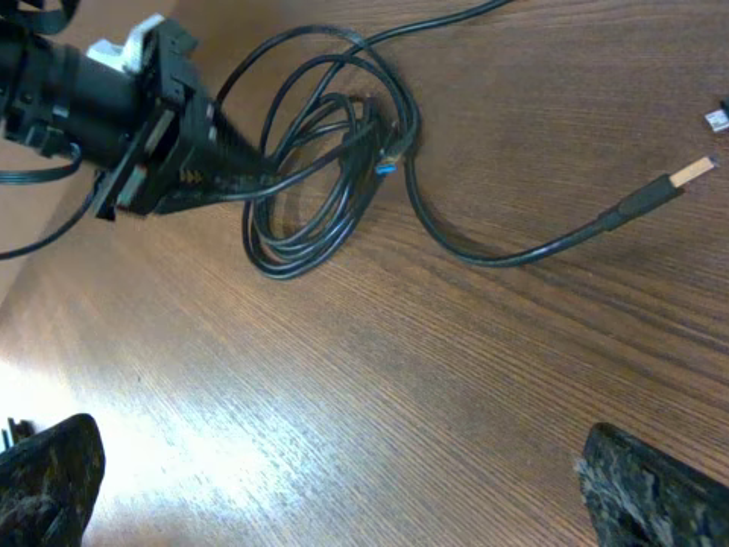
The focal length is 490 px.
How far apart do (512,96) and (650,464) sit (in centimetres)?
25.3

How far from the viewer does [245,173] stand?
316 millimetres

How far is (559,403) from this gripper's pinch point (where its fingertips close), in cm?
14.2

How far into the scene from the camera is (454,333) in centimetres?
25.1

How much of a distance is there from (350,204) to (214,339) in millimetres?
153

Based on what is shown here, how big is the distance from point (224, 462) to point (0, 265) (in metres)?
0.694

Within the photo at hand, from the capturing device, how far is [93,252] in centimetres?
62.0

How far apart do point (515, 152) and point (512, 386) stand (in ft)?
0.418

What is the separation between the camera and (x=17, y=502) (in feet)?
0.228

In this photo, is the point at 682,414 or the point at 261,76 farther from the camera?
the point at 261,76

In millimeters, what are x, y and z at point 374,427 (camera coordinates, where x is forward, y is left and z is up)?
(258, -5, -81)

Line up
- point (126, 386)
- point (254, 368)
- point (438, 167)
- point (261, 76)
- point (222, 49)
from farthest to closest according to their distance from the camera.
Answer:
point (222, 49)
point (261, 76)
point (126, 386)
point (254, 368)
point (438, 167)

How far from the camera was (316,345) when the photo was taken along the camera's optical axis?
0.308m

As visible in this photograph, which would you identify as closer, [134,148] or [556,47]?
[134,148]

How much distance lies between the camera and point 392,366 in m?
0.266

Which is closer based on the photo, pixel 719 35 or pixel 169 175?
pixel 719 35

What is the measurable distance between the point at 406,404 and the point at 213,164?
175mm

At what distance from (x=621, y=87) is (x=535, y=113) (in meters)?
0.043

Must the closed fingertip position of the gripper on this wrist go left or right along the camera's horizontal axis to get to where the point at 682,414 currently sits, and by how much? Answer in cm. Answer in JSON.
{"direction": "right", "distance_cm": 11.8}

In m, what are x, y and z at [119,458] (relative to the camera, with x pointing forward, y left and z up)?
(0.395, 0.202, -0.151)

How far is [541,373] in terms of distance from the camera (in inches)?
8.56

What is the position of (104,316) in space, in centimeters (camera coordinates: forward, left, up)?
(52.4, 28.4, -4.7)

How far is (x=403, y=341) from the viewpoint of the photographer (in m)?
0.269

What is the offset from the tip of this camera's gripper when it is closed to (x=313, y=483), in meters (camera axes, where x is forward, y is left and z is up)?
(0.173, 0.024, -0.080)

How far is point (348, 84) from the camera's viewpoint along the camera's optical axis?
40.1cm

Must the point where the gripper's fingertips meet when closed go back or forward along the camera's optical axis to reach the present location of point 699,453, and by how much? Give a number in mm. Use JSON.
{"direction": "forward", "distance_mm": 79}

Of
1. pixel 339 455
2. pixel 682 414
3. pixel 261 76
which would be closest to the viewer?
pixel 682 414
